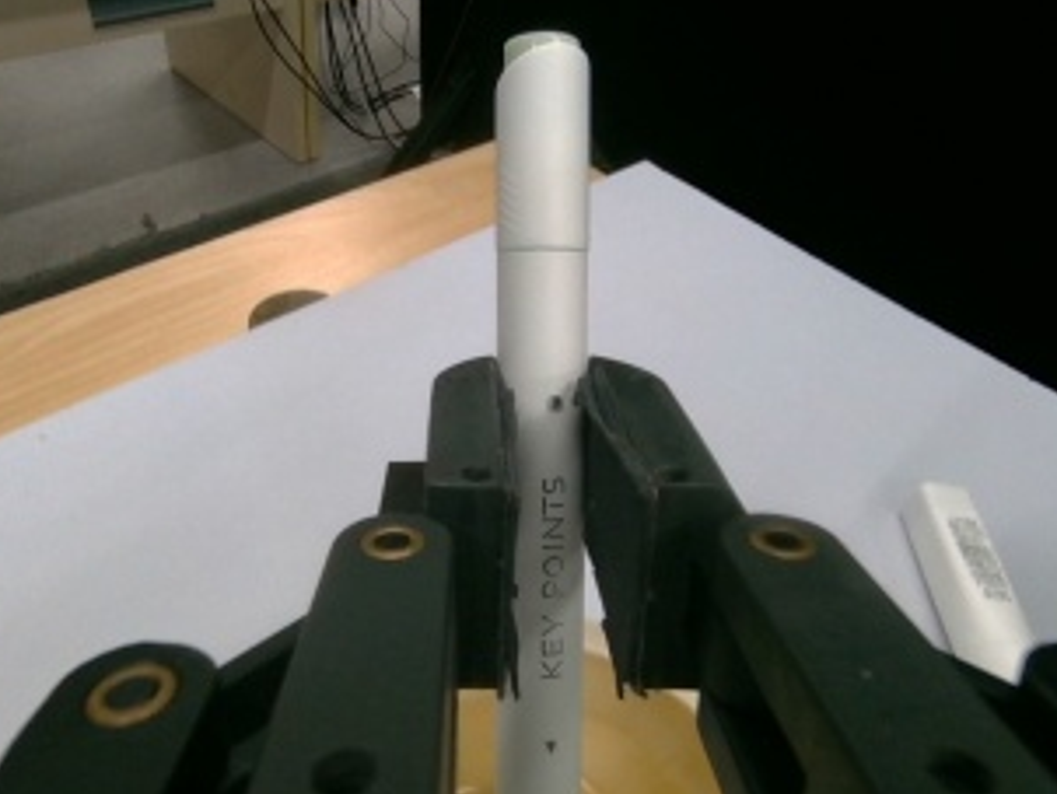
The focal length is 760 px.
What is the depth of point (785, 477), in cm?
31.2
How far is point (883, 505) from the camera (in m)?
0.31
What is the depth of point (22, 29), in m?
1.14
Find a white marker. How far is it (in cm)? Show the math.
Pixel: (974, 596)
Edge pixels: (931, 597), (1002, 569)
Size in the image = sqrt((1002 - 931)^2 + (597 - 569)^2) = 76 px
Real size ≈ 2.5 cm
Distance = focal length * real size / size in the image = 760 * 2.5 / 76 = 25.0 cm
